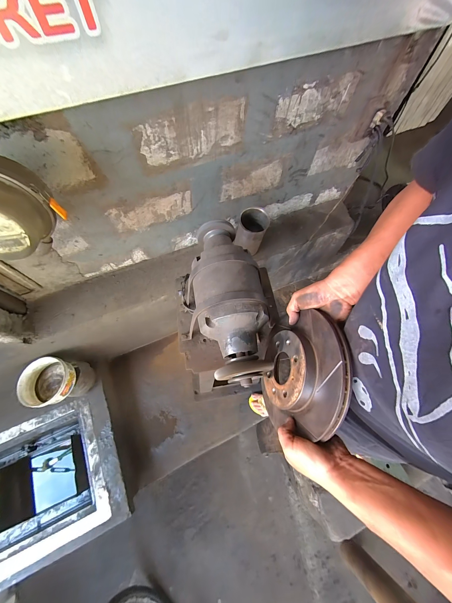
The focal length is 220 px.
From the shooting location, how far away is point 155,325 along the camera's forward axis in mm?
1271

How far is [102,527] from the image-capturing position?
3.041 ft

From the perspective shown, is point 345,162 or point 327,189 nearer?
point 345,162

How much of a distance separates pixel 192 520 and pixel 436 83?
11.868ft

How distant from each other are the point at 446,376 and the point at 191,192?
0.84 meters

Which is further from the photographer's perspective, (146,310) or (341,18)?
(146,310)

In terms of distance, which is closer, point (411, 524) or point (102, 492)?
point (411, 524)

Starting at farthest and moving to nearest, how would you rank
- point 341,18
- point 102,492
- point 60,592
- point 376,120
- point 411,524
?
point 60,592 > point 102,492 > point 376,120 > point 341,18 > point 411,524

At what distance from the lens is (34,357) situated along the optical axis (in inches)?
37.37

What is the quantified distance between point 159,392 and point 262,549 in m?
1.45

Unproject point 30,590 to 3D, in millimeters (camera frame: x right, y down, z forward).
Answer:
(-1284, 1901, 1463)

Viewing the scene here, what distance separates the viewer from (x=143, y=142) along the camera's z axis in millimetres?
614

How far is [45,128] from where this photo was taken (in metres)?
0.51

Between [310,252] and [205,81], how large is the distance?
2.966ft

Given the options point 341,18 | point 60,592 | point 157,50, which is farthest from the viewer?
point 60,592

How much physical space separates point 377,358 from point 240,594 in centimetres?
222.9

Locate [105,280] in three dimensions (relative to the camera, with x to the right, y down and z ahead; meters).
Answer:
(-0.523, -0.089, 0.968)

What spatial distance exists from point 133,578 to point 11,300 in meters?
1.89

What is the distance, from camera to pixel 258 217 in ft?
3.06

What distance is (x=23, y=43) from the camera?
0.36m

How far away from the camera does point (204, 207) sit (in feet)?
2.95

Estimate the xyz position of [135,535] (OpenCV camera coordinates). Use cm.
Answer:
(-60.8, 158.0, 150.5)

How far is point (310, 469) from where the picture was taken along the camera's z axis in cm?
34.2
